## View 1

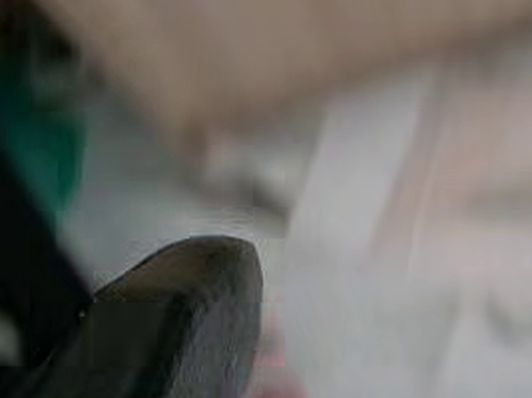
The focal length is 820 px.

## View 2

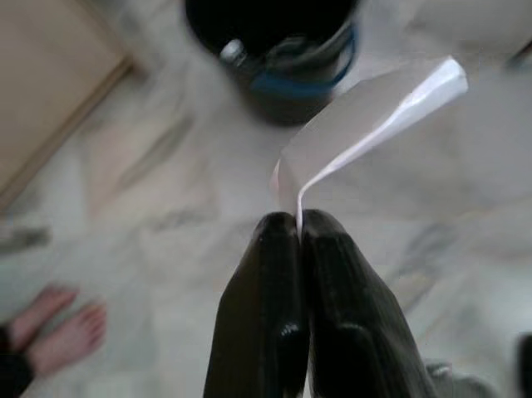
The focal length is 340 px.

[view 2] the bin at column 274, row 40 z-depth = 80.5 cm
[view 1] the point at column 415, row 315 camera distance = 83.3 cm
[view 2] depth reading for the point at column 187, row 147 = 82.1 cm
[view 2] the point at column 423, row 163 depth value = 75.3 cm
